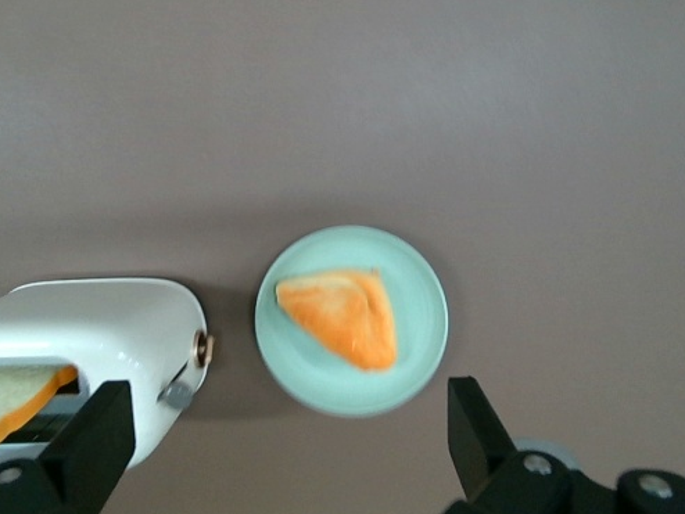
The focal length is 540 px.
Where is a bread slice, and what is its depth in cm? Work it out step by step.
Pixel: (340, 305)
Edge pixels: (304, 329), (391, 314)
Apparent size = √((391 - 304)² + (329 - 314)²) = 88 px
True size ≈ 9.1 cm
Distance = focal length × true size / apparent size = 540 × 9.1 / 88 = 55.8 cm
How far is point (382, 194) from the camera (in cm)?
56.2
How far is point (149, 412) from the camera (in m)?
0.436
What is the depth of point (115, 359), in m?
0.427
